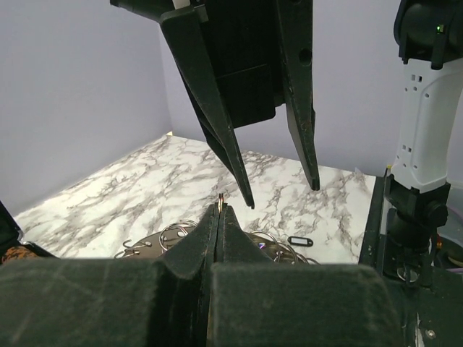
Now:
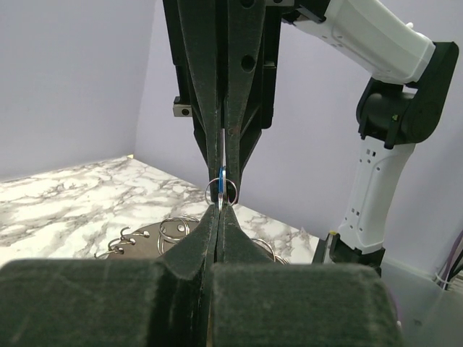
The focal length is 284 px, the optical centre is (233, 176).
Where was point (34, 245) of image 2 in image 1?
[105, 242]
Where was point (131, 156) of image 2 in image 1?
[170, 133]
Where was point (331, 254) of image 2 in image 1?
[387, 196]
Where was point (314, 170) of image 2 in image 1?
[358, 105]
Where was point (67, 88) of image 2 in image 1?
[92, 87]
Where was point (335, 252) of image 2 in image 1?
[391, 194]
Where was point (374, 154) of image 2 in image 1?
[420, 79]
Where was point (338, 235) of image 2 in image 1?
[391, 175]
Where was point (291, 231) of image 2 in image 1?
[344, 175]
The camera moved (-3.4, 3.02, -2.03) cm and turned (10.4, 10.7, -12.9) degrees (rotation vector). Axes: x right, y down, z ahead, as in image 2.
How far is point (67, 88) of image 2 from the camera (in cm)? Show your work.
Match in image 1: (92, 87)
Lens distortion: small
Corrected for the turn = (92, 87) rotated by (-10.4, -10.7, 12.9) degrees = (49, 98)
Parallax in x = 49 − 67 = -18 px
Pixels from centre = 49 − 233 = -184 px
Depth = (focal length × move right − pixels from centre × move ahead) ÷ parallax = (284 × (-3.4) − (-184) × (-2.03)) ÷ (-18) = (-965.6 − 373.52) ÷ (-18) = -1339.12 ÷ (-18) = 74.4 cm
